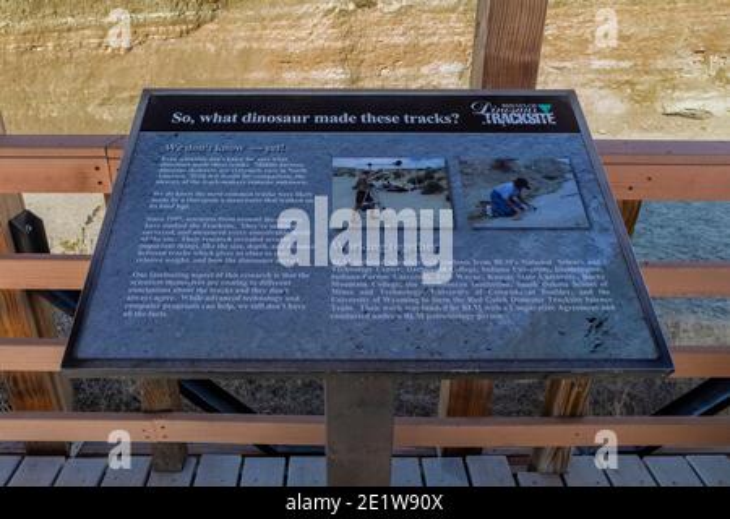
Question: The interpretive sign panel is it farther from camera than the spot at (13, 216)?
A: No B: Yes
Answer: A

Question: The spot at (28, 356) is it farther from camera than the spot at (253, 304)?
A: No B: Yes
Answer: B

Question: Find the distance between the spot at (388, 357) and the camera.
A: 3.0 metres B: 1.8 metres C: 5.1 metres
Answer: B

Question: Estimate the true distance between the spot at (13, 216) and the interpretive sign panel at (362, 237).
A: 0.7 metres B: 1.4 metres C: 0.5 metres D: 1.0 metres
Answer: D

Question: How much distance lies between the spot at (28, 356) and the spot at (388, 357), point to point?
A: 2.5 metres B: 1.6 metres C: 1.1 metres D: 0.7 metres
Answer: C

